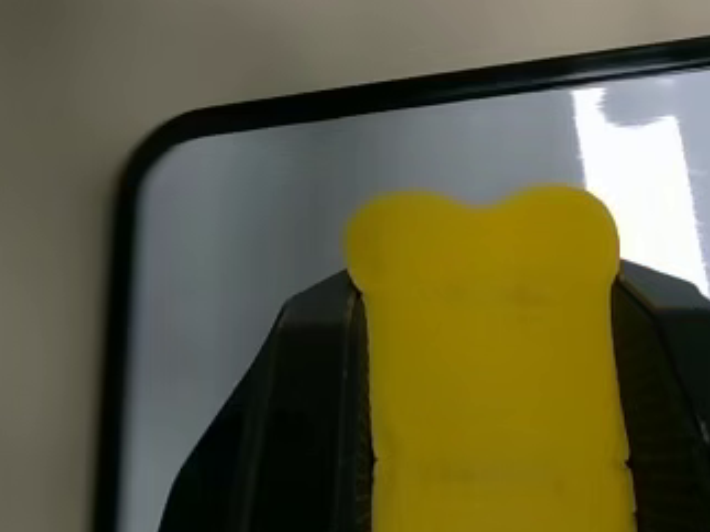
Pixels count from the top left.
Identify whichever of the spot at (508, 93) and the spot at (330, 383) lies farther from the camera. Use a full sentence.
Of the spot at (508, 93) and the spot at (330, 383), the one farther from the camera is the spot at (508, 93).

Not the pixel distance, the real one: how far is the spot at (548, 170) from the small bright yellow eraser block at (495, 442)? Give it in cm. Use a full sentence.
Taking depth into account, the spot at (548, 170) and the small bright yellow eraser block at (495, 442) are 4.6cm apart.

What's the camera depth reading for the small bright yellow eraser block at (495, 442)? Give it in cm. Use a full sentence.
The camera sees the small bright yellow eraser block at (495, 442) at a depth of 8.1cm.

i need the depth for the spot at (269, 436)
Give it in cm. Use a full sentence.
The spot at (269, 436) has a depth from the camera of 7.1cm.

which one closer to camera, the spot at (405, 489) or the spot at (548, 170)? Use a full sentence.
In this photo, of the spot at (405, 489) and the spot at (548, 170), the one closer to the camera is the spot at (405, 489).

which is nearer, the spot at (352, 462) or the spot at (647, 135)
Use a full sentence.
Weighing the spot at (352, 462) against the spot at (647, 135) for camera distance, the nearer is the spot at (352, 462).

